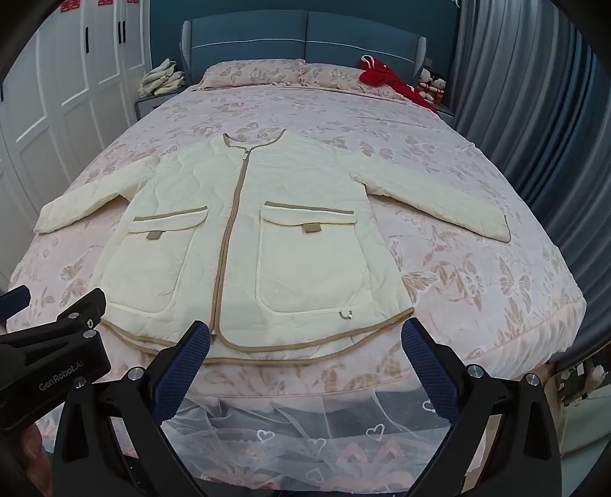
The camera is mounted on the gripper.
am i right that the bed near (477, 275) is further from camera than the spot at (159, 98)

No.

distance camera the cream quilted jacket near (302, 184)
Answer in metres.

0.456 m.

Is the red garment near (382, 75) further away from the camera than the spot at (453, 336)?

Yes.

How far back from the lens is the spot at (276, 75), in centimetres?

114.6 cm.

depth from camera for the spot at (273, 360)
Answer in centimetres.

26.1 cm.

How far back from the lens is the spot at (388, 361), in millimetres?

280 mm.

